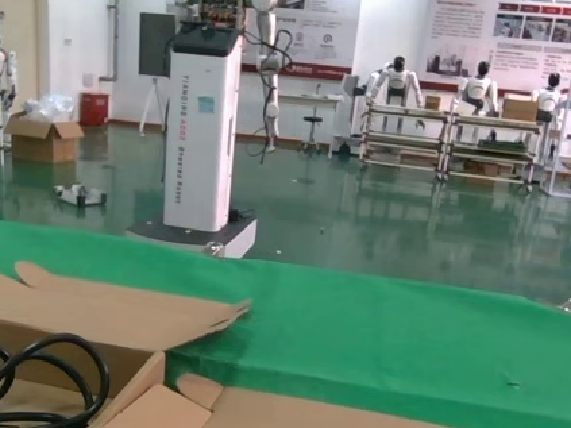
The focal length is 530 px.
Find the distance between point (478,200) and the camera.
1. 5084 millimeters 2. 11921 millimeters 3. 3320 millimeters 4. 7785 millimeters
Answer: 1. 5084 millimeters
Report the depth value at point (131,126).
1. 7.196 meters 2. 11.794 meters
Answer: 1. 7.196 meters
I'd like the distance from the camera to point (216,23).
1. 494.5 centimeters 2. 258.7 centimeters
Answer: 2. 258.7 centimeters
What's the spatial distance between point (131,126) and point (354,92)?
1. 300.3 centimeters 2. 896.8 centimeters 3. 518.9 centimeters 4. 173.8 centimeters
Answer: 1. 300.3 centimeters
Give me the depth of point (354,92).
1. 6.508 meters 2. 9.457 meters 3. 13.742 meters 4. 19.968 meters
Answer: 1. 6.508 meters
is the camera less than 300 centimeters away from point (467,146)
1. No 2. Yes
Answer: 1. No
